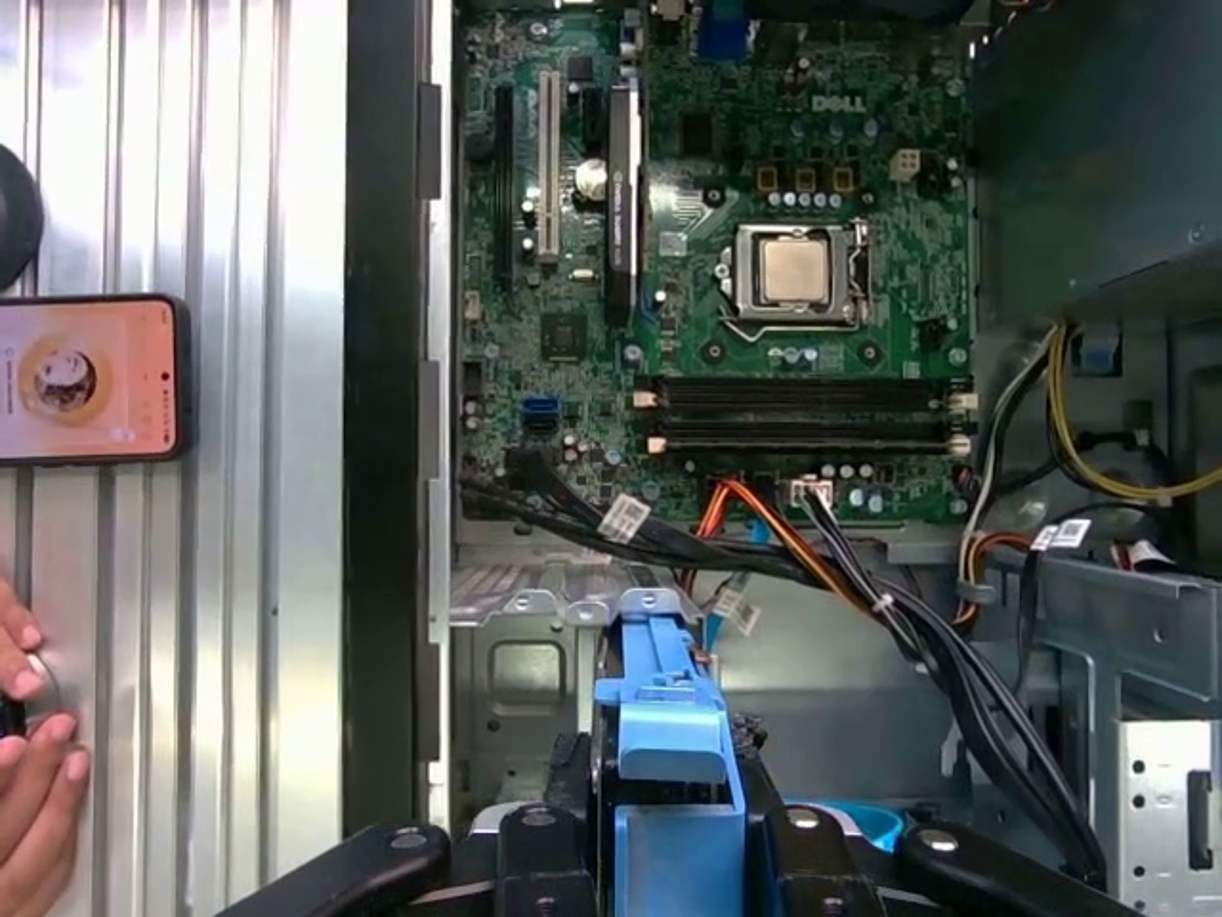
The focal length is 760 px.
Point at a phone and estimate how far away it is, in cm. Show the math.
Location: (86, 375)
Opposite edges: (92, 298), (96, 464)
Apparent span = √((96 - 92)² + (464 - 298)²) = 166 px
Actual span ≈ 7.8 cm
Depth = focal length × actual span / apparent span = 760 × 7.8 / 166 = 35.7 cm
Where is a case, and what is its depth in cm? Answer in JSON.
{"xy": [384, 383], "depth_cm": 19.6}
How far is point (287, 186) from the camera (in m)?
0.368
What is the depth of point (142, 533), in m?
0.364
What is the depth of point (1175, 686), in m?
0.236
